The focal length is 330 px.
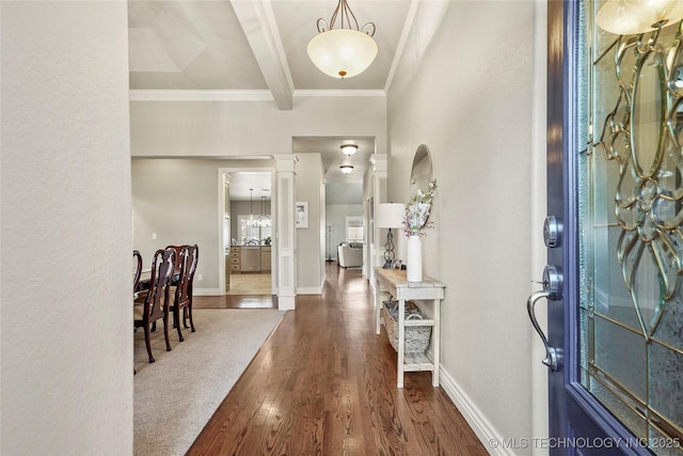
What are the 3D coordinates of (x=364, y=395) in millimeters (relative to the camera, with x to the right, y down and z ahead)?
(156, 1139, 2234)

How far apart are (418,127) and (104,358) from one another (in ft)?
9.30

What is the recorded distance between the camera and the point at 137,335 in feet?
12.2

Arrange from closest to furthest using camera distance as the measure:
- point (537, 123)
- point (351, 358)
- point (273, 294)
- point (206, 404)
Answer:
1. point (537, 123)
2. point (206, 404)
3. point (351, 358)
4. point (273, 294)

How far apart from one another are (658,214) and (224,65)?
176 inches

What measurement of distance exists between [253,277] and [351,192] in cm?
571

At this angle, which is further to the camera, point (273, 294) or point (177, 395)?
point (273, 294)

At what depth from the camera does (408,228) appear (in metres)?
2.63

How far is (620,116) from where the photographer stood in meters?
0.66

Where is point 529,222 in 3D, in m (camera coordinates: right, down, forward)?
(0.75, -0.02, 1.30)

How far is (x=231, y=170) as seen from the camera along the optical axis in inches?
243

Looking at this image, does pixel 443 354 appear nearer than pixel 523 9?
No

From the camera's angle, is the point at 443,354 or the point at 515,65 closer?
the point at 515,65

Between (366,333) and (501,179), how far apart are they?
101 inches

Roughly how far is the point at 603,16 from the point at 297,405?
7.53 feet

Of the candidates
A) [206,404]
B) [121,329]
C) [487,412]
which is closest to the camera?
[121,329]

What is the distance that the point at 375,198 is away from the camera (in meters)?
5.09

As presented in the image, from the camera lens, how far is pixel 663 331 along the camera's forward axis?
1.85 feet

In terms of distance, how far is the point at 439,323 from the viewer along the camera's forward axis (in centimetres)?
243

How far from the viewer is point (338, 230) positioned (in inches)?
568

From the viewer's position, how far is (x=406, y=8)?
298 centimetres

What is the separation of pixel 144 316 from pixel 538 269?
3.09 m

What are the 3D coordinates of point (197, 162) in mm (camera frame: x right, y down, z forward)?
(-2709, -1228, 6203)
